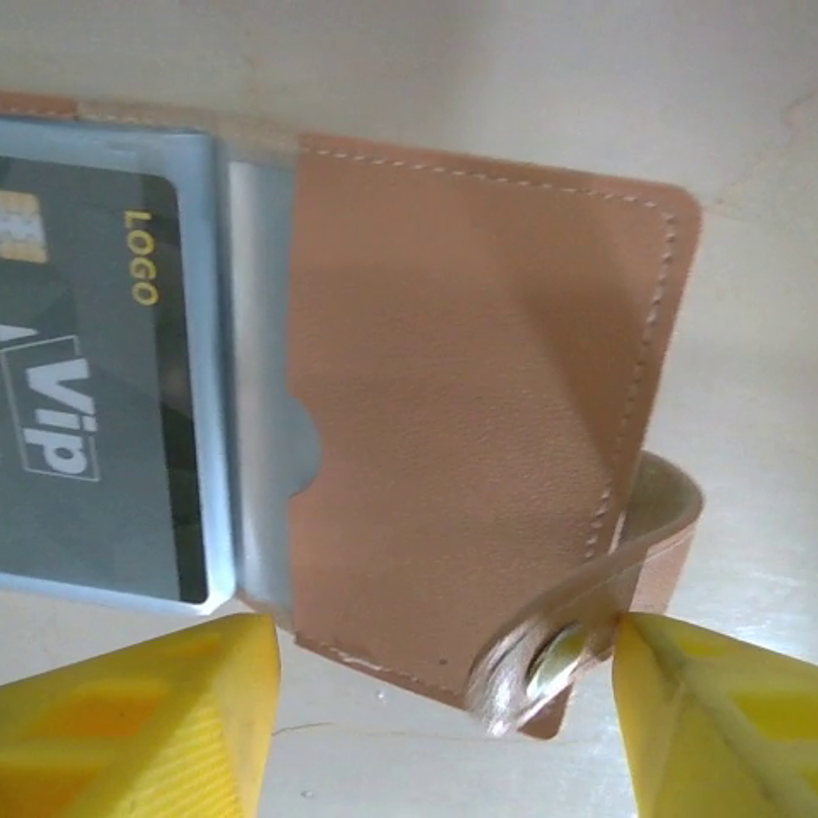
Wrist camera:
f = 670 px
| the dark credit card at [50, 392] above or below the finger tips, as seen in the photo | Above |
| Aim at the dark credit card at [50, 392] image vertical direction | Up |
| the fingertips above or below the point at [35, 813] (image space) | Above |
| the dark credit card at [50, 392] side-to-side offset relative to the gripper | Left: 70 millimeters |
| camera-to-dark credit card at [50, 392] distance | 118 millimeters |
